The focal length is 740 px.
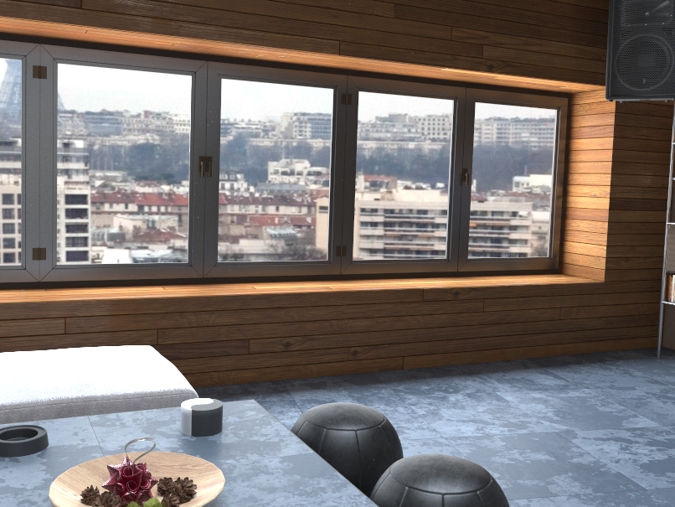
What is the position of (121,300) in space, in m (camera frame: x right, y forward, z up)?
(-1.17, 4.03, -0.25)

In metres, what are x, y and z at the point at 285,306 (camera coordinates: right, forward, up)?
(-0.31, 4.45, -0.31)

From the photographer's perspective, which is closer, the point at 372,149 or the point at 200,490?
the point at 200,490

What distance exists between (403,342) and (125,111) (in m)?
2.24

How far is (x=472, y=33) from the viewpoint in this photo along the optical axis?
481 cm

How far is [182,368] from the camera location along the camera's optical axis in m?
4.22

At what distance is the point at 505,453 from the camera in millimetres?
3389

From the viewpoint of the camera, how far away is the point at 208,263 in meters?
4.68

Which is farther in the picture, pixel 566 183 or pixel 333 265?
pixel 566 183

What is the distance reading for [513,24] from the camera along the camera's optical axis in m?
4.94

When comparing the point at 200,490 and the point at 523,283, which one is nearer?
the point at 200,490

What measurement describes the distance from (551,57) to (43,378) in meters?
3.94

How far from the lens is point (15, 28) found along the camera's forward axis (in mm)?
3932

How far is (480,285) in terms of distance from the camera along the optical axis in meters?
5.08

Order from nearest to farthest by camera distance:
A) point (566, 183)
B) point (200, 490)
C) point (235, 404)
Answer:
point (200, 490)
point (235, 404)
point (566, 183)

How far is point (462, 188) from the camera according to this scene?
17.9 ft

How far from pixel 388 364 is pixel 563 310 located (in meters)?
1.46

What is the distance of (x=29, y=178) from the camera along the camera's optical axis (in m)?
4.19

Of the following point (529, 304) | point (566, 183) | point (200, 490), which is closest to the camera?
point (200, 490)

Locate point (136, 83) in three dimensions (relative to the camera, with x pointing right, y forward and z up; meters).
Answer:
(-1.20, 4.40, 1.01)

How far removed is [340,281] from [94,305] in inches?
67.0

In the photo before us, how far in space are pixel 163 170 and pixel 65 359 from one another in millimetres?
1806

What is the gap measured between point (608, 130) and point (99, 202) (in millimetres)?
3622
